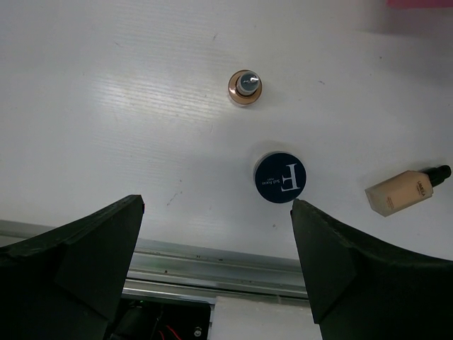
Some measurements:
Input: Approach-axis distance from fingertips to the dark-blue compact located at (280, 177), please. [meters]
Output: 0.129 m ahead.
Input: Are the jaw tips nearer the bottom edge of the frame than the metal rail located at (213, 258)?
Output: No.
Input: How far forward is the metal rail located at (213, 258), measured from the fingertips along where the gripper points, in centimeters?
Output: 7.1 cm forward.
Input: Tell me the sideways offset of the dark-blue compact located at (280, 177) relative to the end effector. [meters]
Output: About 0.071 m to the right, I think.
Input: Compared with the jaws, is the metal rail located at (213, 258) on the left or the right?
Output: Left, that's it.
